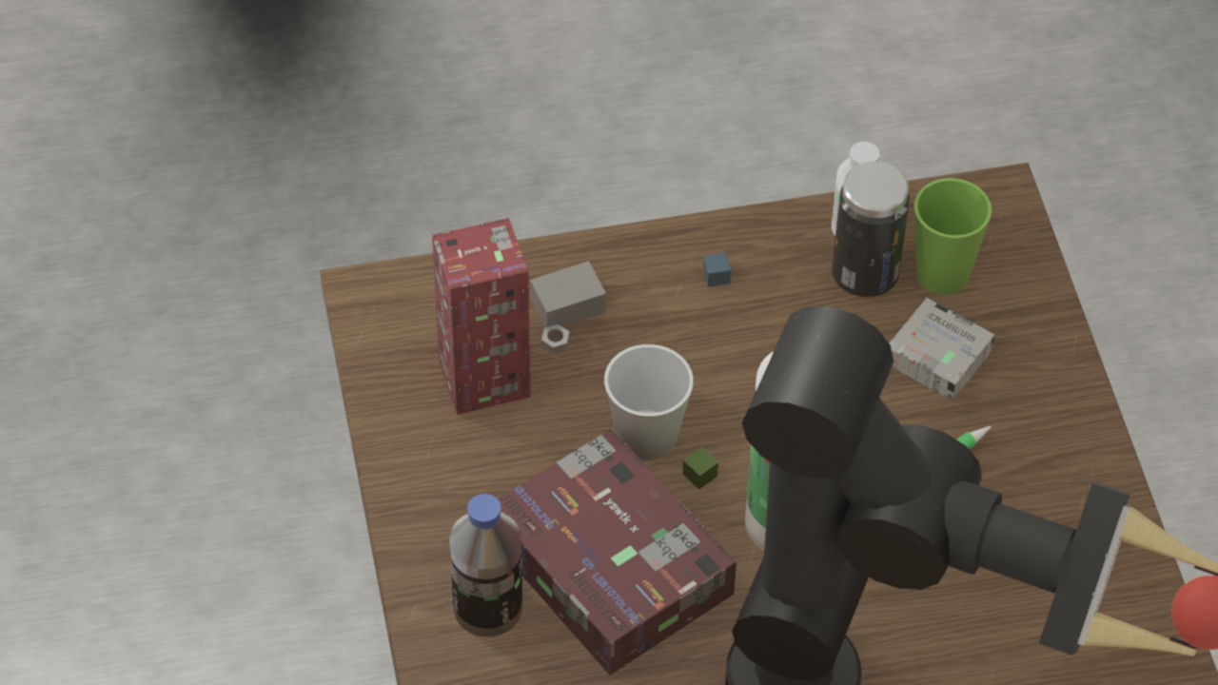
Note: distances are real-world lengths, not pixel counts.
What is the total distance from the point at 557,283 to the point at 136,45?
5.211 ft

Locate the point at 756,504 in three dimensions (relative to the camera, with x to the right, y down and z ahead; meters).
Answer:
(0.142, 0.155, 2.987)

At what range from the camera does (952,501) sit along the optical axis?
2630 mm

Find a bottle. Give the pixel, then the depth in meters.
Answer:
[486,569], 2.878 meters

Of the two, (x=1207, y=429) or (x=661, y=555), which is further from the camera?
(x=1207, y=429)

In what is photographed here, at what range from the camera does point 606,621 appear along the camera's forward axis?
9.567 ft

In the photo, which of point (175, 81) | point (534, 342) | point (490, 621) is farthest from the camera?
point (175, 81)

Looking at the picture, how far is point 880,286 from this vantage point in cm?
320.6

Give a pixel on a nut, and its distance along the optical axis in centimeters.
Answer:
(553, 333), 318.3 centimeters

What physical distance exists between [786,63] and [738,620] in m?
1.921

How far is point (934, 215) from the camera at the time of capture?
3.210 meters

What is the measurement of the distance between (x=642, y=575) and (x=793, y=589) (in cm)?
24.2

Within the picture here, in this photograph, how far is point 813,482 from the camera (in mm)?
2608

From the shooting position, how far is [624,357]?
306.5cm

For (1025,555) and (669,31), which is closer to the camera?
(1025,555)

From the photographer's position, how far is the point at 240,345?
4264mm

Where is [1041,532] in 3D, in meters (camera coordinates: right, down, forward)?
(0.363, 0.159, 2.618)

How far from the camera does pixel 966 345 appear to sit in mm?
3151

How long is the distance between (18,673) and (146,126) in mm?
918
